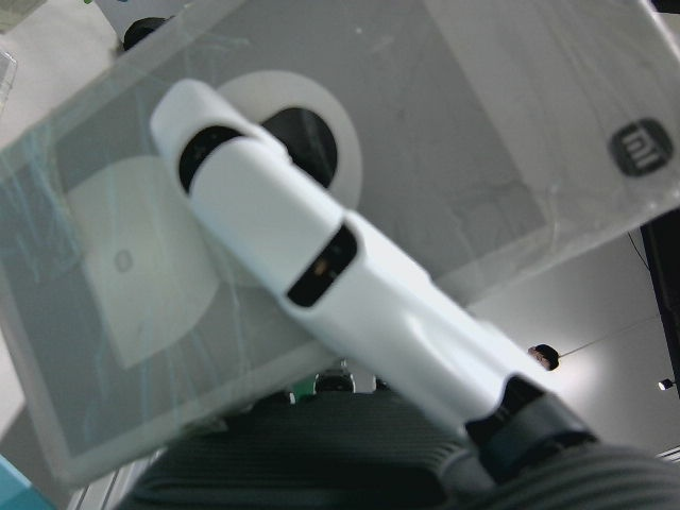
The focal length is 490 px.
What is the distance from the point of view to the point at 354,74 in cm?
11.7

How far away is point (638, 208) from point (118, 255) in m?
0.122

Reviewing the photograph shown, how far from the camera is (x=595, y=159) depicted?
103 mm

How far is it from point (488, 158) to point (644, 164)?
31mm

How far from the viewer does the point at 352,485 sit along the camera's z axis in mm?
80

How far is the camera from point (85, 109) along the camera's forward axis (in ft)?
0.435

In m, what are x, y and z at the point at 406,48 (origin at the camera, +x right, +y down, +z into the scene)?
(0.015, -0.048, 0.112)

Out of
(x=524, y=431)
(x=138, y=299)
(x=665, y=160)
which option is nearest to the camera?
(x=524, y=431)

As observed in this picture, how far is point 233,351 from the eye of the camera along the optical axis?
0.420 feet

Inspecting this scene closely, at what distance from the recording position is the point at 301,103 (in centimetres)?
12.5

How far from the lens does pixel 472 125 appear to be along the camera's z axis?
0.356 ft

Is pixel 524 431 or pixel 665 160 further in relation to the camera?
pixel 665 160

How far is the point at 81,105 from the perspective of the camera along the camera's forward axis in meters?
0.133

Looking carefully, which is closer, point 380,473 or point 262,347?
point 380,473

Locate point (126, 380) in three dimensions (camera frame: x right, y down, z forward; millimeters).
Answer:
(-60, 34, 137)

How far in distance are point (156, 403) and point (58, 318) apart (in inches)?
1.38

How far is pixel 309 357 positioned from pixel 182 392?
0.141 feet

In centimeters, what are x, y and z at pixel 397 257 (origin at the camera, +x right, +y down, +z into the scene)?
(1.0, 0.0, 8.9)

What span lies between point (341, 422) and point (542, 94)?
0.083m

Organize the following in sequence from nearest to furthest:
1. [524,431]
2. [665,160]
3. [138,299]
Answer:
[524,431]
[665,160]
[138,299]

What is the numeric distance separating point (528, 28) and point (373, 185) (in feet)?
0.155

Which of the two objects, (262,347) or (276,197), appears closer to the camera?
(276,197)

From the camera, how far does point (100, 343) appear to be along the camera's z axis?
134mm
